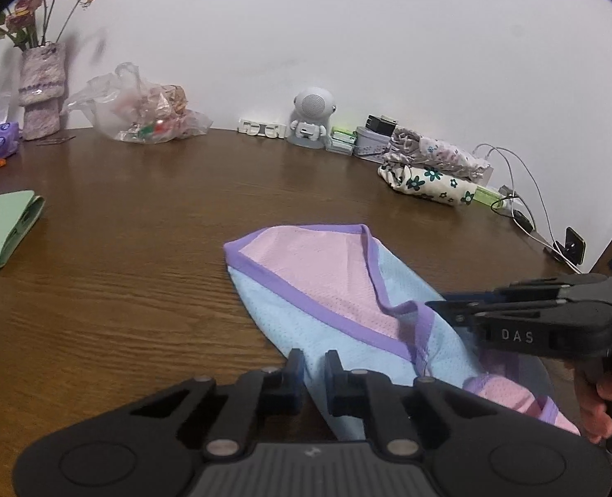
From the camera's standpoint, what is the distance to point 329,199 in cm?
38.8

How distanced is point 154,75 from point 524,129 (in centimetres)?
95.3

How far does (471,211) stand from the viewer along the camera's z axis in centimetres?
52.8

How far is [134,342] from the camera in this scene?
0.502 feet

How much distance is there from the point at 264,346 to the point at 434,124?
0.699 m

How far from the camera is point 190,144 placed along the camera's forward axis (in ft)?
1.625

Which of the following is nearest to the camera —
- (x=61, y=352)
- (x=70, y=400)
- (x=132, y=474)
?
(x=132, y=474)

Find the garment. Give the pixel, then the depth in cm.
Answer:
[314, 285], 22.5 cm

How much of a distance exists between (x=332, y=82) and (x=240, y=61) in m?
0.207

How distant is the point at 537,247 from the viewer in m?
0.486

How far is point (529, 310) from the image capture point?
0.455 feet

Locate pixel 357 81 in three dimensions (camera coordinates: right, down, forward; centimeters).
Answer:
(11.2, -37.9, 61.1)

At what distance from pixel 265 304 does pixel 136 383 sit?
3.75 inches

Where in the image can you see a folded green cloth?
[5, 227]

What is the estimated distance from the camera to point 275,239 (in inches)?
10.41

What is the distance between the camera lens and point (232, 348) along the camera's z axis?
0.550ft

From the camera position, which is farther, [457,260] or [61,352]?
[457,260]

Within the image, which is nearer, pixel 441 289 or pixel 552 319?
pixel 552 319

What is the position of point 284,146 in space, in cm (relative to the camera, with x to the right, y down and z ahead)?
(-4.3, -20.1, 58.0)

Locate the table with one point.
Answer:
(128, 276)
